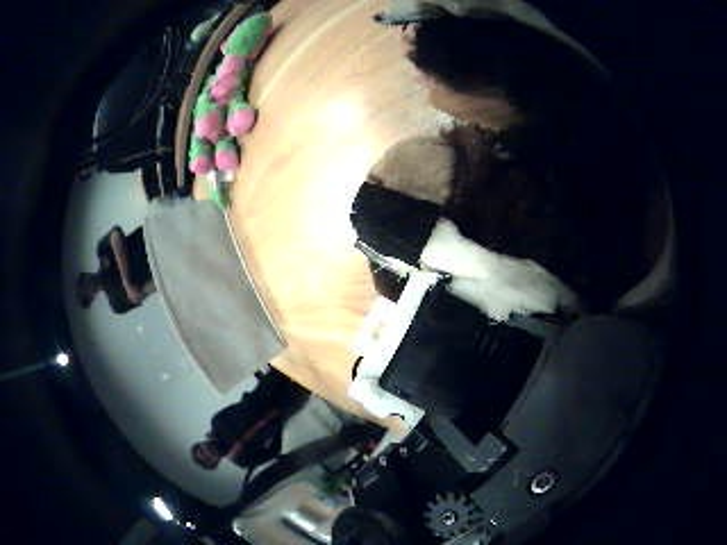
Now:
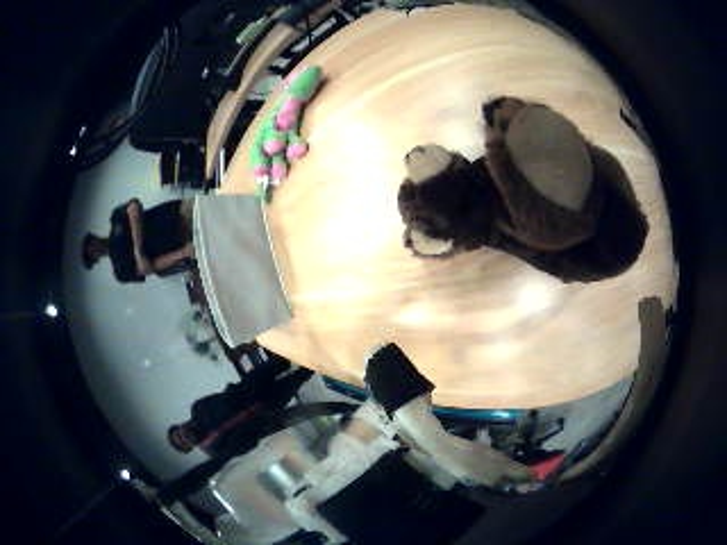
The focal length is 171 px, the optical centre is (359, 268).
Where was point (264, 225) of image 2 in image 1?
[230, 238]
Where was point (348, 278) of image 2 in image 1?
[346, 317]
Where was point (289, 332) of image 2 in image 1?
[289, 358]
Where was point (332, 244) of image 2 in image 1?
[313, 263]
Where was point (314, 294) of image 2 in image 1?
[304, 327]
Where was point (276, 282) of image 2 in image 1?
[257, 308]
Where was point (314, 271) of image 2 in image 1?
[297, 299]
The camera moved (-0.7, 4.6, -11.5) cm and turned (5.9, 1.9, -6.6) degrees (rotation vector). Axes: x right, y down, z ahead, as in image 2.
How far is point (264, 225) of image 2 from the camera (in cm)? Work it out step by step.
Same point in image 1: (230, 238)
Lens distortion: too large to triangulate
Depth by eye ≈ 38.0 cm
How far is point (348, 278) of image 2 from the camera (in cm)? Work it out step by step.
Same point in image 1: (346, 317)
Lens distortion: small
Corrected for the turn = (346, 317) rotated by (-5.9, -1.9, 6.6) degrees = (333, 335)
Disparity in y = 335 - 278 = 57 px
Pixels from centre = 335 - 268 = 67 px
Depth = (focal length * move down - pixels from centre * move ahead) / disparity = (171 * 4.6 - 67 * (-11.5)) / 57 = (786.6 - (-770.5)) / 57 = 1557.1 / 57 = 27.3 cm
